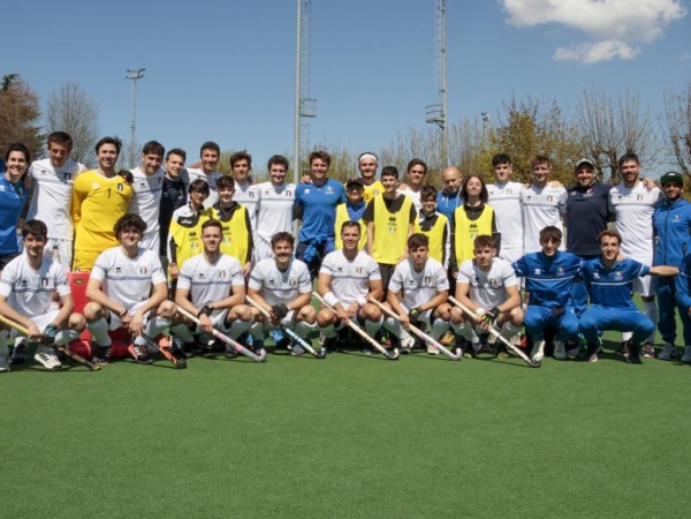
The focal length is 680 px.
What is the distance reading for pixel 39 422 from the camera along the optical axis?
3889mm

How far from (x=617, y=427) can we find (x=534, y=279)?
2.64 meters

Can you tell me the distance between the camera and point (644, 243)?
692 cm

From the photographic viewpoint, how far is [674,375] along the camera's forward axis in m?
5.64

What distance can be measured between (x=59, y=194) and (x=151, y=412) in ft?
9.63

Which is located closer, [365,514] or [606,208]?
[365,514]

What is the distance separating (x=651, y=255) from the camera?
22.7 ft

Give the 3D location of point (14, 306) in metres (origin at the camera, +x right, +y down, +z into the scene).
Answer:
(-2.77, 0.39, 5.59)

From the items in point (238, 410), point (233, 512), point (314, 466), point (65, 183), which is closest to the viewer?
point (233, 512)

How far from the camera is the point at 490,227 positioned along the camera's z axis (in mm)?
7072

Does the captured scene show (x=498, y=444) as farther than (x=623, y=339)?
No

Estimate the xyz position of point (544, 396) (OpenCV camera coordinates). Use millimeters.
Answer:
(1392, 957, 4768)

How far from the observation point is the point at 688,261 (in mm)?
6222

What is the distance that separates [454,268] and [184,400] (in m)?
3.66

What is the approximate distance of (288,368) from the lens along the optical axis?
567cm

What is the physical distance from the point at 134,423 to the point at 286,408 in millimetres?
925

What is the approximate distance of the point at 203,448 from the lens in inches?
135

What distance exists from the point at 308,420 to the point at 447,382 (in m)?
1.55

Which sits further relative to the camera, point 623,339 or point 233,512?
point 623,339

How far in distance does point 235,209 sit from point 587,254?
11.7 ft

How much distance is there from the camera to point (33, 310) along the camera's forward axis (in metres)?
5.66

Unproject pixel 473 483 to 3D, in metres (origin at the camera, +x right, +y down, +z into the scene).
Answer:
(0.57, 1.00, 3.01)

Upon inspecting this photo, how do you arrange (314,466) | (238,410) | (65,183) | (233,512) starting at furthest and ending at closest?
1. (65,183)
2. (238,410)
3. (314,466)
4. (233,512)
